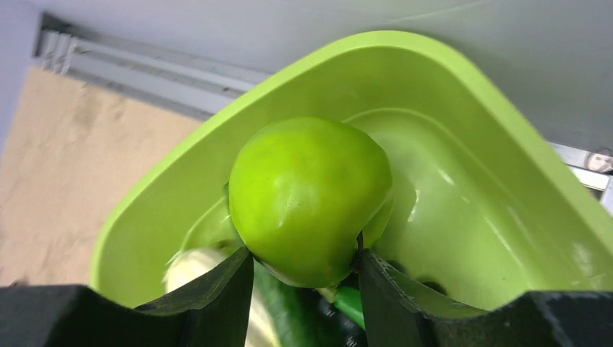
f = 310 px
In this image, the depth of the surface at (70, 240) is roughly 35.1 centimetres.
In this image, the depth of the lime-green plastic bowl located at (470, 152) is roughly 18.0 centimetres.
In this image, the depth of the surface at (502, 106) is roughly 12.9 centimetres.
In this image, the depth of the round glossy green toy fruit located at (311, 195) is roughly 11.7 centimetres.
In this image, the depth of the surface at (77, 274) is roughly 34.0 centimetres.
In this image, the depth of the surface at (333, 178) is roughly 12.0 centimetres.
